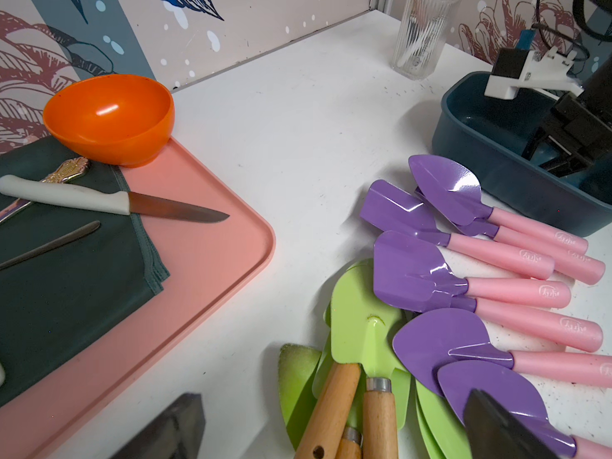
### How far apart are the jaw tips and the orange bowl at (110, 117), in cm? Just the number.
37.7

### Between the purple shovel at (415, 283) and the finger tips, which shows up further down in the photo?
the finger tips

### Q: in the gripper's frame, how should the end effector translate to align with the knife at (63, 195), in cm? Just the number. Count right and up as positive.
-25.6, 0.7

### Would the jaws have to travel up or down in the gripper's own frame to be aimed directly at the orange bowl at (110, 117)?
up

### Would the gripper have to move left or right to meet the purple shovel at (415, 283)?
right

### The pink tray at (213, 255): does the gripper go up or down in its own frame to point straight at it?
down

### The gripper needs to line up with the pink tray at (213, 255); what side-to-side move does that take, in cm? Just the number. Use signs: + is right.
-11.7

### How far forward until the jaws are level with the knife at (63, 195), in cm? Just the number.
19.4

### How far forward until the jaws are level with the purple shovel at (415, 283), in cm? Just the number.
15.1

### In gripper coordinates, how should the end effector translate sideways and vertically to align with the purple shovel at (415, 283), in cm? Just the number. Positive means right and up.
7.4, -5.8

